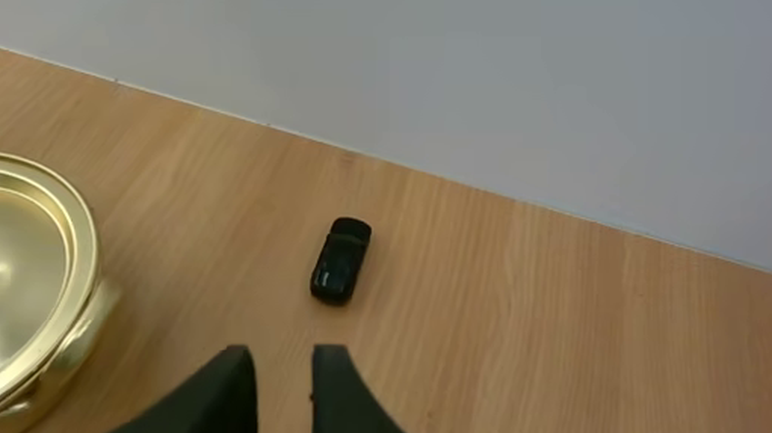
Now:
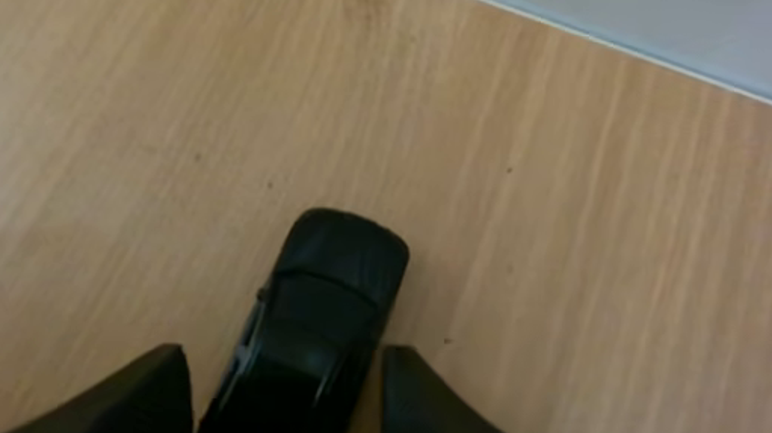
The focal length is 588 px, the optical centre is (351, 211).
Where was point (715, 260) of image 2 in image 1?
[471, 234]
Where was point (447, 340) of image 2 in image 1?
[386, 259]
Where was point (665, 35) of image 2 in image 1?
[448, 168]
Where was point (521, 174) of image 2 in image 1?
[406, 212]
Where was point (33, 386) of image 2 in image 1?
[243, 278]
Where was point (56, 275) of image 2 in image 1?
[245, 246]
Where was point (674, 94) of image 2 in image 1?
[455, 188]
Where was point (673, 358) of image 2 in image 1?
[460, 261]
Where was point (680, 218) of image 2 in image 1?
[459, 223]
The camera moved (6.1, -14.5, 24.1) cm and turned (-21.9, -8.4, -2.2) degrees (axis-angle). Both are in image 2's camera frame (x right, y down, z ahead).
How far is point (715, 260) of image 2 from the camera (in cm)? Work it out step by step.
Match in image 1: (471, 234)
Lens distortion: small
Corrected for the turn = (471, 234) rotated by (21.9, 8.4, 2.2) degrees = (579, 3)
Shift in y = 3 - 260 = -257 px
Pixels from centre = 3 - 211 = -208 px
Depth = (focal length × move down - pixels from centre × move ahead) / shift = (588 × (-14.5) - (-208) × 24.1) / (-257) = (-8526 - (-5012.8)) / (-257) = -3513.2 / (-257) = 13.7 cm
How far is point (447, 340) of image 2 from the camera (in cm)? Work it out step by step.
Match in image 1: (386, 259)
Lens distortion: small
Corrected for the turn = (386, 259) rotated by (21.9, 8.4, 2.2) degrees = (481, 30)
Shift in y = 30 - 340 = -310 px
Pixels from centre = 30 - 211 = -181 px
Depth = (focal length × move down - pixels from centre × move ahead) / shift = (588 × (-14.5) - (-181) × 24.1) / (-310) = (-8526 - (-4362.1)) / (-310) = -4163.9 / (-310) = 13.4 cm
